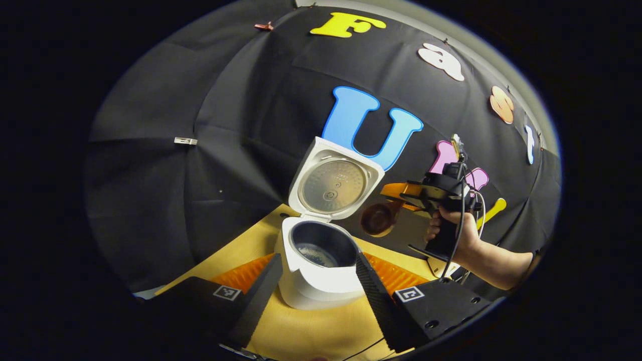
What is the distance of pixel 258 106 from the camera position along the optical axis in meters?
0.529

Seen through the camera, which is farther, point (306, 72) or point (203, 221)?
point (203, 221)

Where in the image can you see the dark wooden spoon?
(378,219)

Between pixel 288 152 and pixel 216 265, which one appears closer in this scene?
pixel 216 265

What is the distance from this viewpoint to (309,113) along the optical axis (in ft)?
1.691

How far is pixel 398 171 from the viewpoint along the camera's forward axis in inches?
21.20

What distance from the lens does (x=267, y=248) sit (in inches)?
18.31

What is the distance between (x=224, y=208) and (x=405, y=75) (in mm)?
995

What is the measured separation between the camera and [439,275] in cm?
55.3

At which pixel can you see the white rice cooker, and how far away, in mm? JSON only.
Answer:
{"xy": [321, 286], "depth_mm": 217}

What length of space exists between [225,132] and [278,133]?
0.228 m

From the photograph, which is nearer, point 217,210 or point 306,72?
point 306,72

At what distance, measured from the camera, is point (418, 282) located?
0.244 ft

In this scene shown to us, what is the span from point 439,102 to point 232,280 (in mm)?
721

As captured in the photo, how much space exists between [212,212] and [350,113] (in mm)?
752

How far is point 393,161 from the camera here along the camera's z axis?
526 millimetres

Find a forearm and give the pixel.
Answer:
(496,260)

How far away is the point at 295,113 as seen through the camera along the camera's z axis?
523mm

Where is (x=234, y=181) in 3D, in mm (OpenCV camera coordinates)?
(-386, -19, 645)

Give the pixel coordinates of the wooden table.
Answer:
[311, 331]

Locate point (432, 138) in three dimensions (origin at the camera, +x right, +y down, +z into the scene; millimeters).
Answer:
(400, -192, 455)
